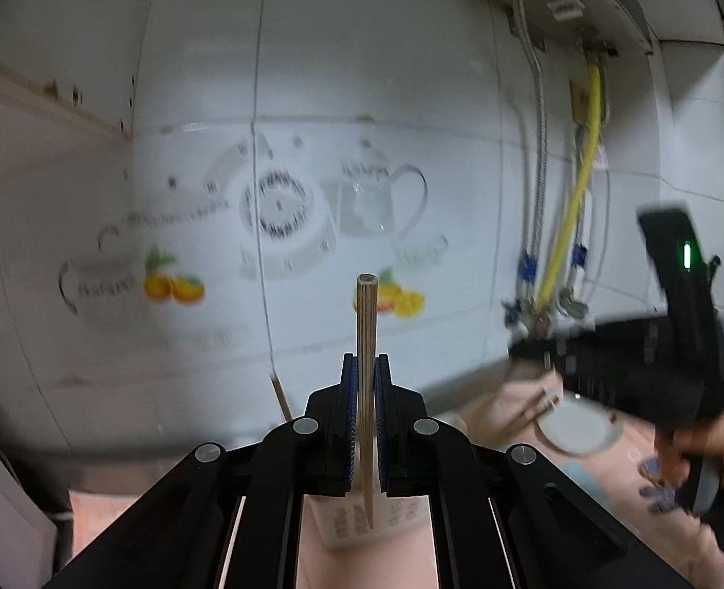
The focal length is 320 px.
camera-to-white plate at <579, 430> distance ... 44.2 centimetres.
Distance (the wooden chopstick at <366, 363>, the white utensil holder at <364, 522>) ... 28.1 centimetres.
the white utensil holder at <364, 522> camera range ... 28.2 centimetres.
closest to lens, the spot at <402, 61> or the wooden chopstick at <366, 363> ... The wooden chopstick at <366, 363>.
